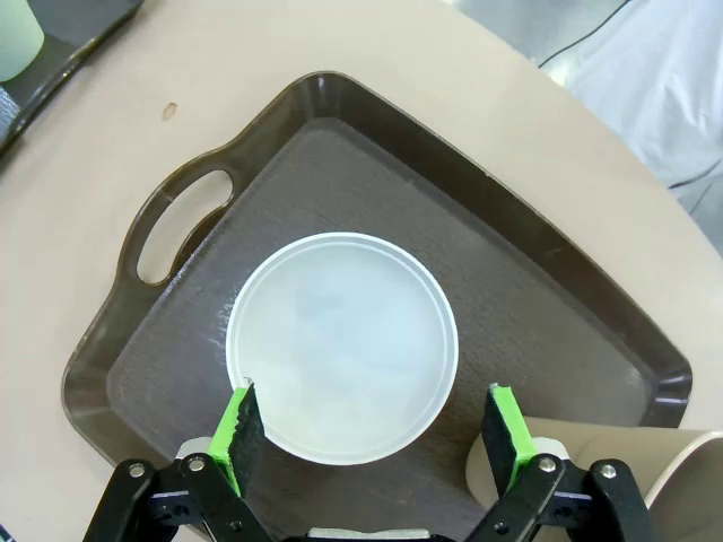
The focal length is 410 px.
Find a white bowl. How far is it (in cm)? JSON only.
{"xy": [342, 344], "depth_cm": 22.7}
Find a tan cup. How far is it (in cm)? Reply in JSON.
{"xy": [678, 486], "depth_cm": 13.5}
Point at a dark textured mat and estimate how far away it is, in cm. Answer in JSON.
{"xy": [498, 283], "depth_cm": 26.4}
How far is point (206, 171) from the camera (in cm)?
22.7
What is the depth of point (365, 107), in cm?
25.5
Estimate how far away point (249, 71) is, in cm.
26.9
